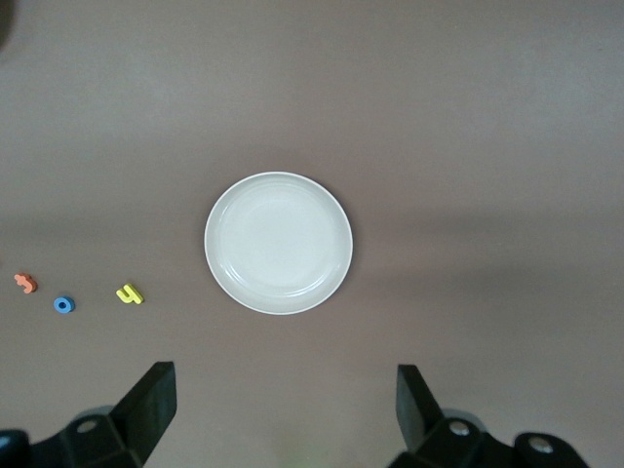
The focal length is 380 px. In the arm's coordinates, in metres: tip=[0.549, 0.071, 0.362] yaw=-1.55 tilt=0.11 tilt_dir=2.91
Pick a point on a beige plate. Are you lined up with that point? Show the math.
Beige plate: pixel (279, 244)
Where the gripper would land: (311, 220)
Gap right in the picture ≈ -0.045 m
Gap up in the picture ≈ -0.034 m
Picture right, in the arm's axes = (cos(yaw), sin(yaw)) = (cos(-1.55), sin(-1.55)) = (0.021, -1.000)
Picture up, in the arm's axes = (-sin(yaw), cos(yaw)) = (1.000, 0.021)
Move = gap right * picture right + gap up * picture up = -0.045 * (0.021, -1.000) + (-0.034) * (1.000, 0.021) = (-0.035, 0.044) m
Target = tip + move = (0.549, 0.071) + (-0.035, 0.044) = (0.514, 0.115) m
Length of the move = sqrt((-0.035)^2 + 0.044^2) = 0.056 m
Lined up (within 0.02 m)? 0.056 >= 0.02, so no
